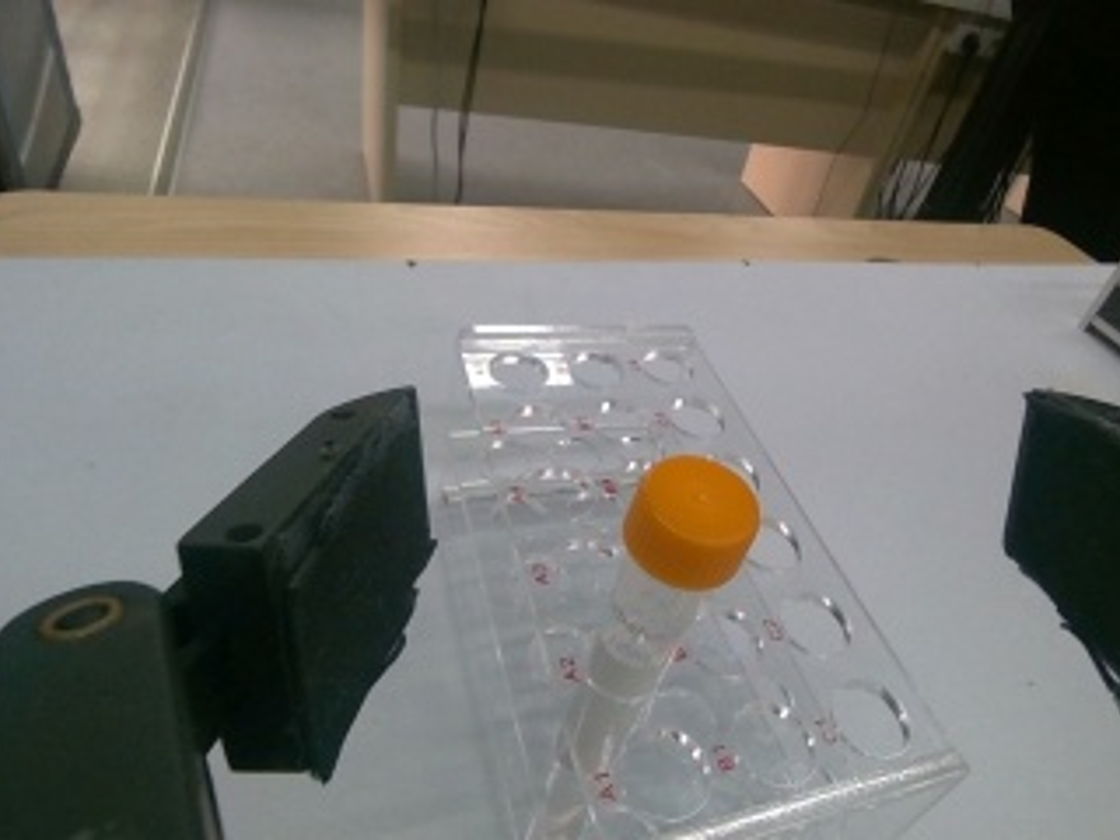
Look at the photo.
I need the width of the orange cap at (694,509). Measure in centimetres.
It's about 2.0 centimetres across.
